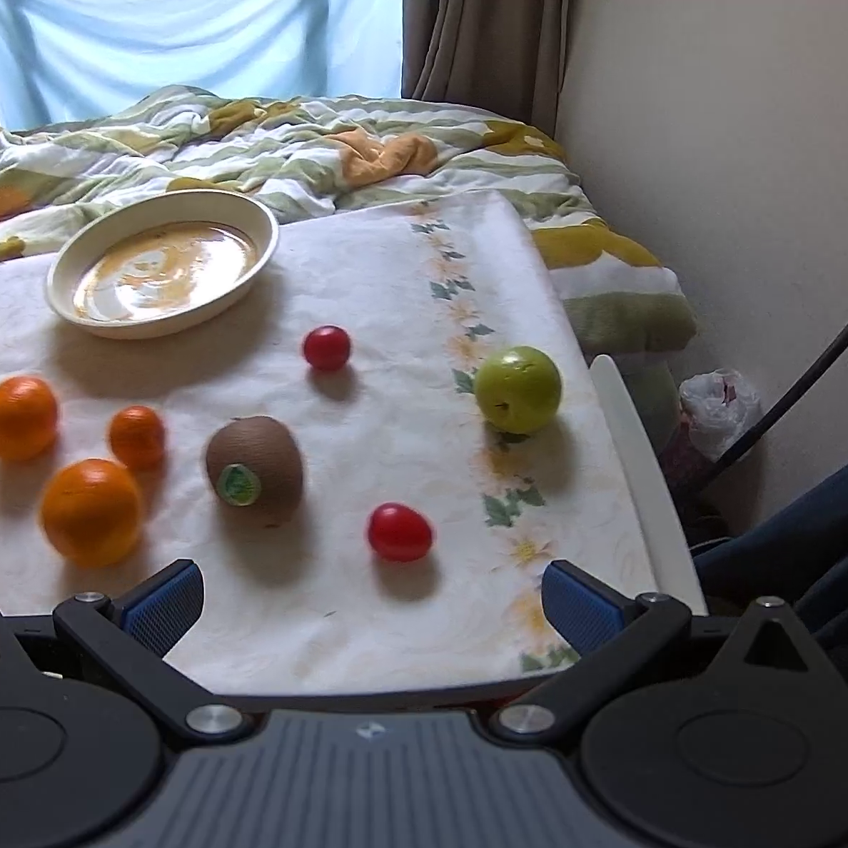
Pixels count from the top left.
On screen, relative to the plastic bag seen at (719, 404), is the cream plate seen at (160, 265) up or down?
up
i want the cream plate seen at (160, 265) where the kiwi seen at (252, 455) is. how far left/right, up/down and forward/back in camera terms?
right 11.9 cm / down 15.7 cm / back 15.3 cm
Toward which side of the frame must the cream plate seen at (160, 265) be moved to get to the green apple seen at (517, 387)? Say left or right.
right
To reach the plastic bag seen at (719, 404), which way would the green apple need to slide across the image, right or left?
right
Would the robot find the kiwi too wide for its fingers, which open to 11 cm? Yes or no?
no
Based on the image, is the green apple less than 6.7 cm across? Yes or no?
yes
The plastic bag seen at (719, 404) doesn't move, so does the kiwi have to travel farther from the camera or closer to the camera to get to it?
farther
